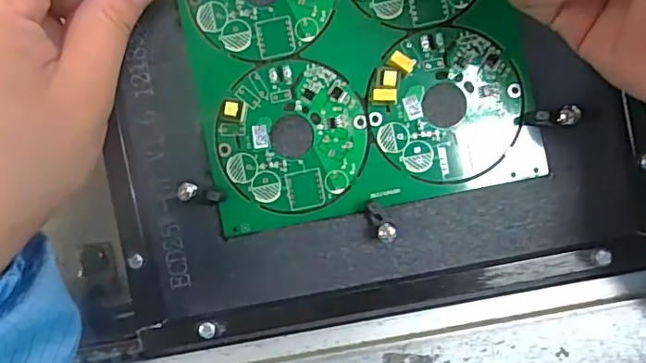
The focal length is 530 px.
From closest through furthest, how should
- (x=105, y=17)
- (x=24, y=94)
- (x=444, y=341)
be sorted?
(x=24, y=94), (x=105, y=17), (x=444, y=341)

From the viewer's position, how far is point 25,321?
182 millimetres

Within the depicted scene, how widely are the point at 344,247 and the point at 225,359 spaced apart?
0.238 feet

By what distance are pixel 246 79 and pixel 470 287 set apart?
13.5cm

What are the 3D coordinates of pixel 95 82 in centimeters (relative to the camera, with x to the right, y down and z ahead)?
(-8.0, -3.5, 18.6)

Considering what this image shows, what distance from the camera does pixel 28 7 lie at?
16.4 cm

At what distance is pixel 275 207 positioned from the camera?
23.6 centimetres

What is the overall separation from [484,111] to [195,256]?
14.4 cm

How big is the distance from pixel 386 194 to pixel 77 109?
0.128m

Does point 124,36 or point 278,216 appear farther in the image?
point 278,216

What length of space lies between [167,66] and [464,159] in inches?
5.46

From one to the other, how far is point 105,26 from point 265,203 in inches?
3.77

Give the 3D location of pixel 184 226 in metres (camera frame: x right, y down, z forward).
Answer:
(-0.063, 0.020, 0.238)

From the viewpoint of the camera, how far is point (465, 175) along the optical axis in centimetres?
23.1

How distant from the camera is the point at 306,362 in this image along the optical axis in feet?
0.746

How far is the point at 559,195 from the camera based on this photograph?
23.0 centimetres

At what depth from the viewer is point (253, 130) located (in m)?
0.235

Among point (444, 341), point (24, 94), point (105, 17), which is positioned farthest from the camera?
point (444, 341)

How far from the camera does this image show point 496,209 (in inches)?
9.14

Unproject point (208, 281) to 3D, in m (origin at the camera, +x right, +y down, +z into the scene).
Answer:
(-0.052, 0.045, 0.238)

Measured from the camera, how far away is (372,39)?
0.232m

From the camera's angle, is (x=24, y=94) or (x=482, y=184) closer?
(x=24, y=94)

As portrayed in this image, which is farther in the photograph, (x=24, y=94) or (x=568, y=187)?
(x=568, y=187)
